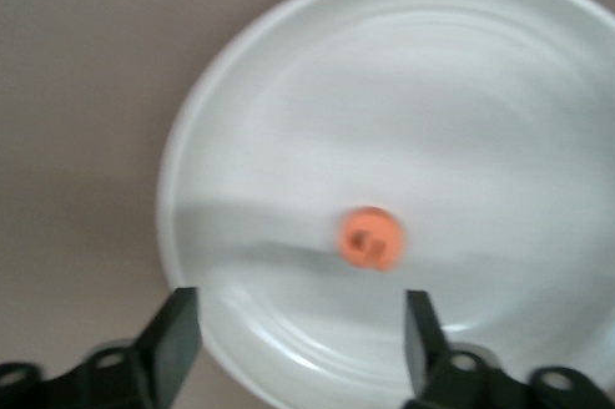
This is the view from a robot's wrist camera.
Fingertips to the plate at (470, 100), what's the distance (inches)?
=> About 3.9 inches.
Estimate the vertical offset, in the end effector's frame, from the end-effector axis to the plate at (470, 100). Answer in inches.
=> 2.8 inches up.
